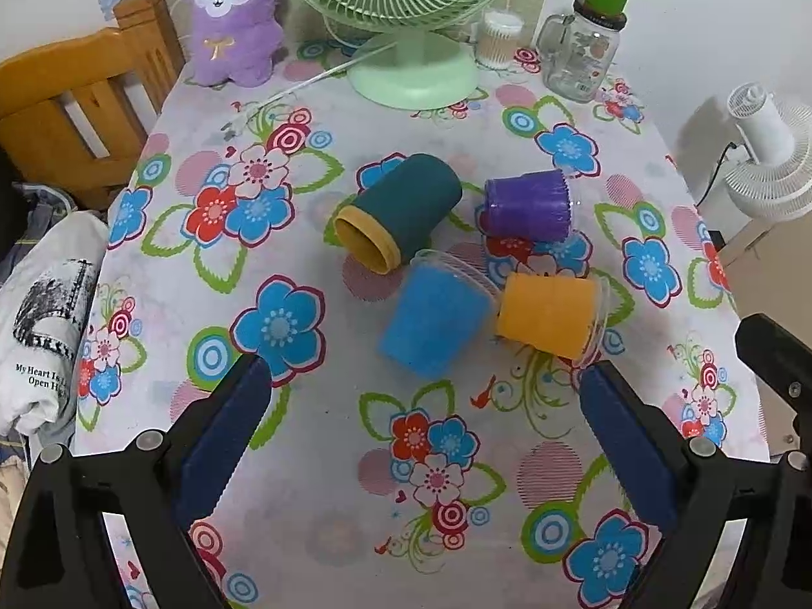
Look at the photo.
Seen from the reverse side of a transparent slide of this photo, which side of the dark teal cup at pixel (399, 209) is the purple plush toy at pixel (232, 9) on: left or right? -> right
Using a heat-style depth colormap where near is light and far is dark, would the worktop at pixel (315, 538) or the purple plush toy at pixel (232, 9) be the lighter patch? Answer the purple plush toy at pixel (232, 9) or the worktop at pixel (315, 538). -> the worktop
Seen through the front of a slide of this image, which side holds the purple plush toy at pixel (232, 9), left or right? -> left
